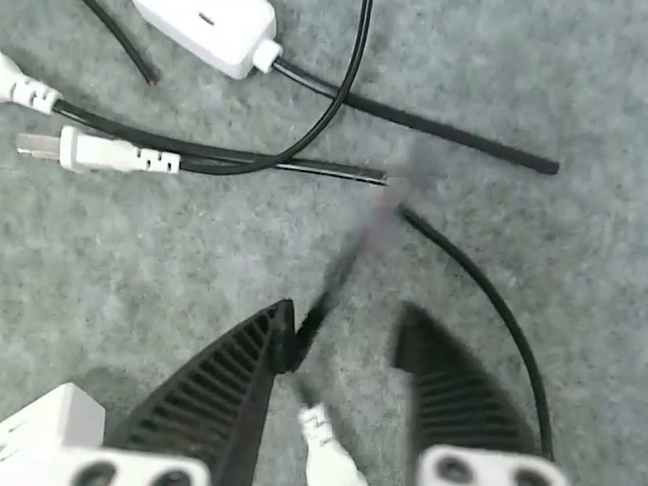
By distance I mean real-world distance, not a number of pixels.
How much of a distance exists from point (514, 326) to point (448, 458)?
138 mm

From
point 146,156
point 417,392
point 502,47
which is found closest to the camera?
point 417,392

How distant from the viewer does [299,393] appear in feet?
0.618

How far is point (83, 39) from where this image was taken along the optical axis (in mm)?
199

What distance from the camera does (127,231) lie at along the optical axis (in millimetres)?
193

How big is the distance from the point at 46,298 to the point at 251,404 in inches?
5.25

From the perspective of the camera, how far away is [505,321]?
0.652ft

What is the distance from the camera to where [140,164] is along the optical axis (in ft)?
0.585

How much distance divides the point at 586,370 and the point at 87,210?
0.736ft

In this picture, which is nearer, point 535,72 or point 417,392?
point 417,392

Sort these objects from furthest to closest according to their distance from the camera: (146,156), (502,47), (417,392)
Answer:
1. (502,47)
2. (146,156)
3. (417,392)

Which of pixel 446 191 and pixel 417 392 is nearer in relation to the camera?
pixel 417 392

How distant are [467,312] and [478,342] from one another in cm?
1.4

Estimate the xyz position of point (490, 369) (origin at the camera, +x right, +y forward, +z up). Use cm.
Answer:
(7.3, 19.7, -5.6)

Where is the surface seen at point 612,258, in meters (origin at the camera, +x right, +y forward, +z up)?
(0.132, 0.208, -0.009)

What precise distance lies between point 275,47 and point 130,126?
70mm

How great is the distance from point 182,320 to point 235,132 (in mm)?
83

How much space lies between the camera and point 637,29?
223mm

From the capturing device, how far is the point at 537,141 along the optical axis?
8.34 inches

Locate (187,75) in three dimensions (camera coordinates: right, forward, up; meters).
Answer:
(-0.057, 0.203, 0.072)

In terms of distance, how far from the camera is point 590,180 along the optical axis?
21.2cm

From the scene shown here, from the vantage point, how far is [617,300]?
0.677 ft

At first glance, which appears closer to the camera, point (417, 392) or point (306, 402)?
point (417, 392)
